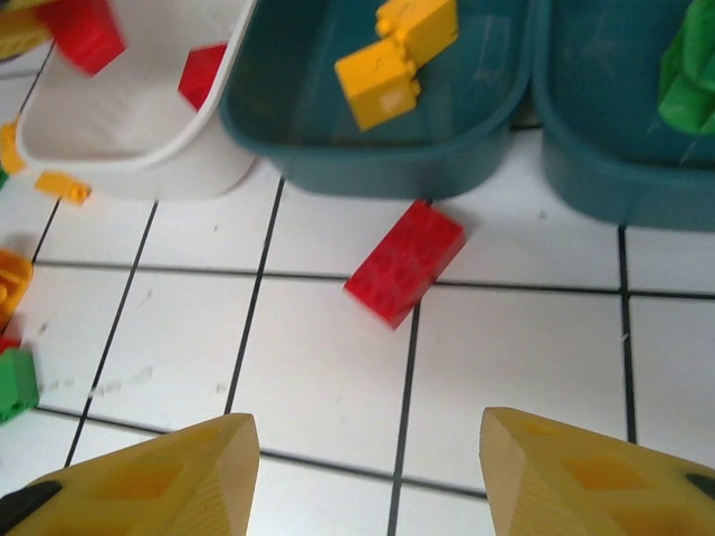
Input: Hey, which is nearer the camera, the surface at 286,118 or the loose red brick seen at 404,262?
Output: loose red brick seen at 404,262
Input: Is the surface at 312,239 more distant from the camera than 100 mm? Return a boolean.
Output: True
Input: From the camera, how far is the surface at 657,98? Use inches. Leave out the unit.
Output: 9.3
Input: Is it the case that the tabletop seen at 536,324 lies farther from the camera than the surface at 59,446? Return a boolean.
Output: False
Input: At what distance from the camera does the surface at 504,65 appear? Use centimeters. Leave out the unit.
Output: 27.3
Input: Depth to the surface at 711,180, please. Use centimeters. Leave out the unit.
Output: 15.3
